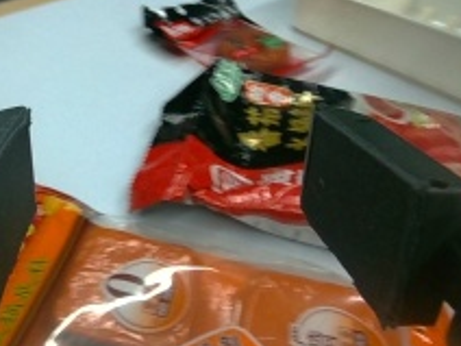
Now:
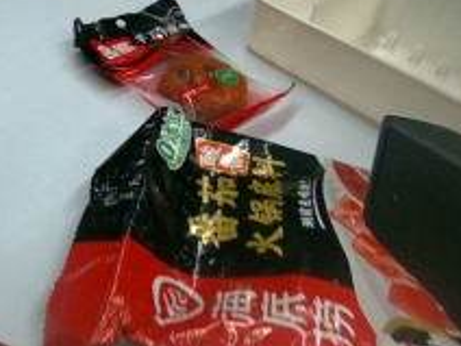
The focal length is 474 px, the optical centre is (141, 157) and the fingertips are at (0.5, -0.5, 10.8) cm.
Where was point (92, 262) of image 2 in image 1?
[165, 155]
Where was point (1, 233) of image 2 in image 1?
[92, 148]
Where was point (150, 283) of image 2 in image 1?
[210, 166]
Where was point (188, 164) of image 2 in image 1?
[239, 98]
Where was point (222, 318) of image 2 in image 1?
[266, 187]
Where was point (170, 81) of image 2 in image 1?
[224, 47]
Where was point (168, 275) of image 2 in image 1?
[223, 166]
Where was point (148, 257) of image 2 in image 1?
[208, 153]
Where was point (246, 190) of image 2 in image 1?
[287, 114]
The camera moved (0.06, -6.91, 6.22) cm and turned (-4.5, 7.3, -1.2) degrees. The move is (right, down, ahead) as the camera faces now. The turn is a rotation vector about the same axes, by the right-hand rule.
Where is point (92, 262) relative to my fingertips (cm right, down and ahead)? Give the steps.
Match in image 1: (165, 155)
Lens distortion: small
With the camera's turn undone = (165, 155) rotated by (4.5, -7.3, 1.2) degrees = (105, 117)
Disparity in y = 117 − 262 = -145 px
Pixels from centre = 117 − 157 = -40 px
Depth = (focal length × move down − pixels from centre × move ahead) / disparity = (474 × (-6.91) − (-40) × 6.22) / (-145) = (-3275.34 − (-248.8)) / (-145) = -3026.54 / (-145) = 20.9 cm
Right of the camera = (x − centre x) × depth / focal length = (92 − 141) × 20.9 / 474 = -2.2 cm
Down from the camera = (y − centre y) × depth / focal length = (262 − 157) × 20.9 / 474 = 4.6 cm
Offset = (right, down, depth) − fingertips = (-2.2, 4.6, 20.9) − (0.5, -0.5, 10.8) = (-2.7, 5.1, 10.1) cm
Between the fingers? no
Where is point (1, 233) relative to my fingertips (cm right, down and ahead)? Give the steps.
Match in image 1: (92, 148)
Lens distortion: small
With the camera's turn undone = (92, 148) rotated by (4.5, -7.3, 1.2) degrees = (30, 108)
Disparity in y = 108 − 233 = -125 px
Pixels from centre = 108 − 157 = -49 px
Depth = (focal length × move down − pixels from centre × move ahead) / disparity = (474 × (-6.91) − (-49) × 6.22) / (-125) = (-3275.34 − (-304.78)) / (-125) = -2970.56 / (-125) = 23.8 cm
Right of the camera = (x − centre x) × depth / focal length = (1 − 141) × 23.8 / 474 = -7.0 cm
Down from the camera = (y − centre y) × depth / focal length = (233 − 157) × 23.8 / 474 = 3.8 cm
Offset = (right, down, depth) − fingertips = (-7.0, 3.8, 23.8) − (0.5, -0.5, 10.8) = (-7.5, 4.3, 13.0) cm
Between the fingers? no
